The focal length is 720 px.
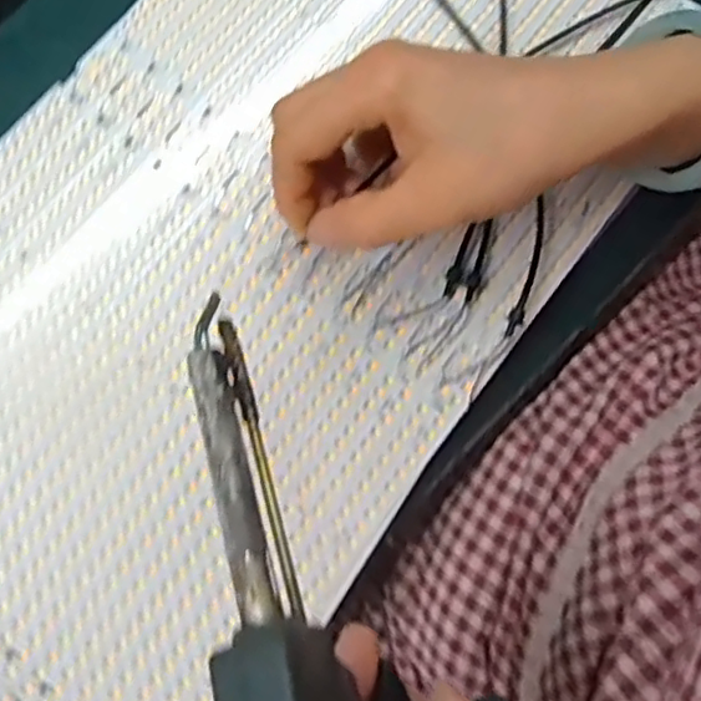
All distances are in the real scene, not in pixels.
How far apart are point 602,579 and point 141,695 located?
0.653 ft

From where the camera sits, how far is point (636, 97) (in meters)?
0.262

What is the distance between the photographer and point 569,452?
388 mm

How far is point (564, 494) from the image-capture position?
39.6cm

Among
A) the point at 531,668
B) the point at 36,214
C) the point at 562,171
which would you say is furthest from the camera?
the point at 531,668

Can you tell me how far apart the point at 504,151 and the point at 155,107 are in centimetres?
16.6

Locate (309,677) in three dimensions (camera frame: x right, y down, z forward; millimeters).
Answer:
(-14, 81, 207)

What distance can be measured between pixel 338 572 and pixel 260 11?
0.256 metres

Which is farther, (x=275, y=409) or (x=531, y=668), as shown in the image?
(x=531, y=668)

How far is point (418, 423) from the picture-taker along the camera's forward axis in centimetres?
32.8

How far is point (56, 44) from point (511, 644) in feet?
1.225

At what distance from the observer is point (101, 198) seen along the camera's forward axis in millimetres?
309

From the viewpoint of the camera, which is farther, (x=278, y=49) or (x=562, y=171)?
(x=278, y=49)

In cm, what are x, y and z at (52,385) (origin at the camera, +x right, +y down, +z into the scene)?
(-13.0, 1.3, 30.0)

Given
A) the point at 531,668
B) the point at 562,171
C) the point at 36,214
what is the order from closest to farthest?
the point at 562,171, the point at 36,214, the point at 531,668

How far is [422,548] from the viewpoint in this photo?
42.5 cm

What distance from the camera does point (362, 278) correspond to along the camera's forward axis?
32.7 centimetres

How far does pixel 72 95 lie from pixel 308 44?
0.385ft

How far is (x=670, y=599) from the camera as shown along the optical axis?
31.3cm

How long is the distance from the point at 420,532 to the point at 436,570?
0.025 metres

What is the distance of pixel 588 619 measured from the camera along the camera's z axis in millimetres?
356

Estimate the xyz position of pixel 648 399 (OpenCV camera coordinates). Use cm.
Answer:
(13.9, 1.6, 39.2)
